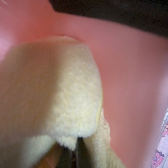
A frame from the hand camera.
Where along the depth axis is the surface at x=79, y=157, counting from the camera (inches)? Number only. 2.5
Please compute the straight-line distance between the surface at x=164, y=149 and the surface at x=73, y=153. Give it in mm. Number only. 630
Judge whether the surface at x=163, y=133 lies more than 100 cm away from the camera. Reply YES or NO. NO
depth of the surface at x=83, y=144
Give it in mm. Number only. 71
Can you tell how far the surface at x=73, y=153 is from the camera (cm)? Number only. 6.6
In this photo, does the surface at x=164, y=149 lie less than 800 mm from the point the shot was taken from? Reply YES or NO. YES
